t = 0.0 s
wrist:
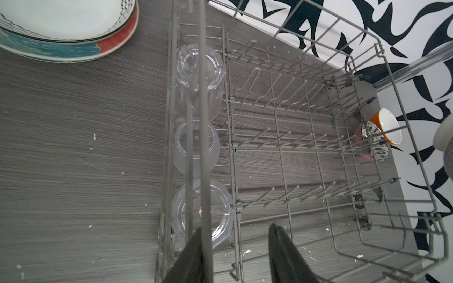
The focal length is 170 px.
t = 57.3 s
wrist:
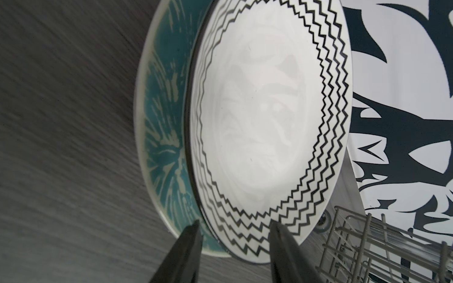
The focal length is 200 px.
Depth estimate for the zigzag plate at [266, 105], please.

Around 179 mm.

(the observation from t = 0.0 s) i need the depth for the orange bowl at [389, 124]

Around 512 mm.

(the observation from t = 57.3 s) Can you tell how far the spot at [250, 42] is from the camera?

It's roughly 147 mm from the lens.

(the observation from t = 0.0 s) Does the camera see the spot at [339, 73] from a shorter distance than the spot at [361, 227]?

No.

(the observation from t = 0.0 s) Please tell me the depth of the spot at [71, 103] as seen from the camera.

The spot at [71, 103] sits about 279 mm away.

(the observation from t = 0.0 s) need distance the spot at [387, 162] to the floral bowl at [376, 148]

Estimated: 145 mm.

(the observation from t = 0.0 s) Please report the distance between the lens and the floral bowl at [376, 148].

Somewhere near 485 mm.

